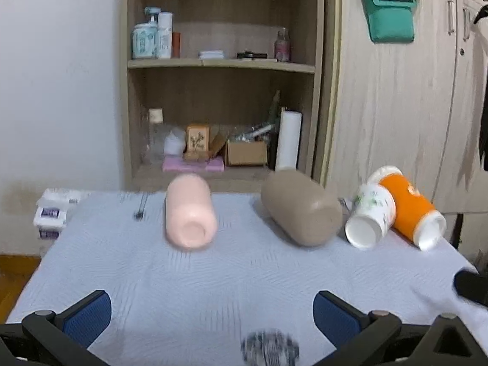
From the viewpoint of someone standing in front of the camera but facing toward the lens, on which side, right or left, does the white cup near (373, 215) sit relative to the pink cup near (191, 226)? Left.
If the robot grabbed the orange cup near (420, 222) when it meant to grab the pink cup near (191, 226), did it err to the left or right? Right.
